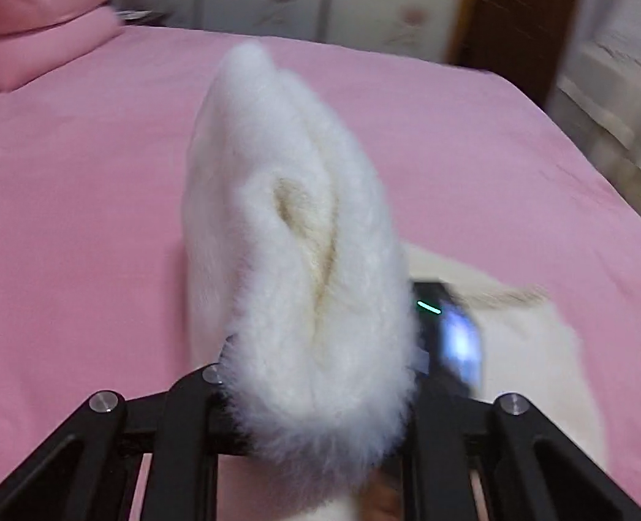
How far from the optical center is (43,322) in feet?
1.036

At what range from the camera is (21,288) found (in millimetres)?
336

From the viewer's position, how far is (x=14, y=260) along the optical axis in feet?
1.178

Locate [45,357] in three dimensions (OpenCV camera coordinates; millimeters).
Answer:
(-267, 104, 290)

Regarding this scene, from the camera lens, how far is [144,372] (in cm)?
31.0

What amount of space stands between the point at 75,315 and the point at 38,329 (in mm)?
46

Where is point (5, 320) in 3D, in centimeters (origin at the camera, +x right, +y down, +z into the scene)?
(-34.0, 7.9, 30.2)

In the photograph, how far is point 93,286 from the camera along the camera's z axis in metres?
0.364

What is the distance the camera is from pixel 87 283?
1.198ft

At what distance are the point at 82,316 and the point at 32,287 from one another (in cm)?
8.7

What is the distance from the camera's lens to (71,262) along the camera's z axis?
380 mm

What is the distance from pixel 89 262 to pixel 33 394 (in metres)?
0.179

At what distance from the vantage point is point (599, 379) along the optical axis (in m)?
0.378
